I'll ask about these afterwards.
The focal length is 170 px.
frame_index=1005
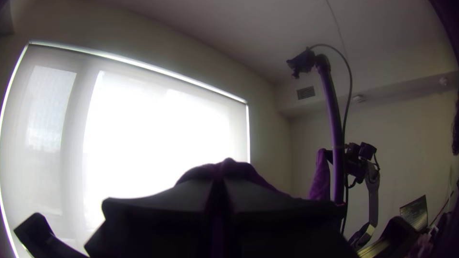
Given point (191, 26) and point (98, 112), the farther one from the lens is point (191, 26).
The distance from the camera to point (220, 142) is 124.9 cm.
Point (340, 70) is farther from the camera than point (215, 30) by 26.1 cm.
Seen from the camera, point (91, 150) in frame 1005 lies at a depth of 61.1 cm.
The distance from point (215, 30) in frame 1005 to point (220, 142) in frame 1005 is 89.0 cm.
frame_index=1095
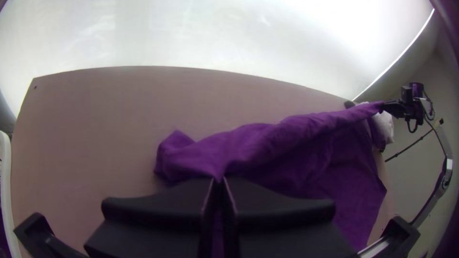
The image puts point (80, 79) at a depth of 16.9 cm.
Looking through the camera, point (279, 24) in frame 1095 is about 35.2 cm away.
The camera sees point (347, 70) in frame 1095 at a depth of 59.7 cm.
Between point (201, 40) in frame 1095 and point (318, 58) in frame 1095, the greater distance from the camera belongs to point (318, 58) in frame 1095.
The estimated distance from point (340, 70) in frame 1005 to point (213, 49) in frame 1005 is 135.3 cm.
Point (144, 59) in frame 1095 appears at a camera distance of 33.3 cm.
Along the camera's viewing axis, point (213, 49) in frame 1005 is 136.0 cm out.
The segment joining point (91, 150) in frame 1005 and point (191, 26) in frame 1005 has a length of 109.1 cm.
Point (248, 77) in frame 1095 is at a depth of 32.1 cm.
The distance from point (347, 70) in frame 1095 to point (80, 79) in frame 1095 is 91.4 cm.
